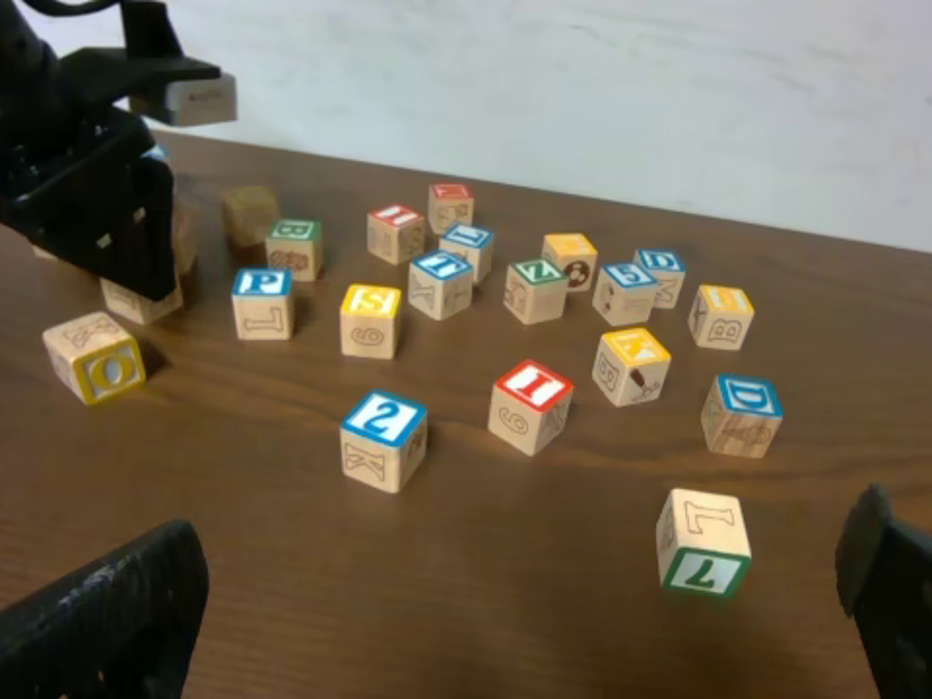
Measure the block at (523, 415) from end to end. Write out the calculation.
Physical size ≈ 4.1 cm
Edges: (508, 441), (550, 371)
Apparent size = √((550 - 508)² + (441 - 371)²) = 82 px
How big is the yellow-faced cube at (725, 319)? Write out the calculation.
Physical size ≈ 3.8 cm
Edges: (691, 308), (749, 327)
Apparent size = √((749 - 691)² + (327 - 308)²) = 61 px
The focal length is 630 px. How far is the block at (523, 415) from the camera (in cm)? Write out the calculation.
Distance = focal length × physical size / apparent size = 630 × 4.1 / 82 = 31.5 cm
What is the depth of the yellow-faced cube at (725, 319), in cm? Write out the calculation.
Distance = focal length × physical size / apparent size = 630 × 3.8 / 61 = 39.2 cm
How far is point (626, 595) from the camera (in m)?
0.261
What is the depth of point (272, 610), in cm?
23.6
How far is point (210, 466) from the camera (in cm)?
28.6
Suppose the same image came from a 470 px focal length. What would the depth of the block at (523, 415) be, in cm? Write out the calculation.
Distance = focal length × physical size / apparent size = 470 × 4.1 / 82 = 23.5 cm
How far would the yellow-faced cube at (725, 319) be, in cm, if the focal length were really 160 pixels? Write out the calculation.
Distance = focal length × physical size / apparent size = 160 × 3.8 / 61 = 10.0 cm
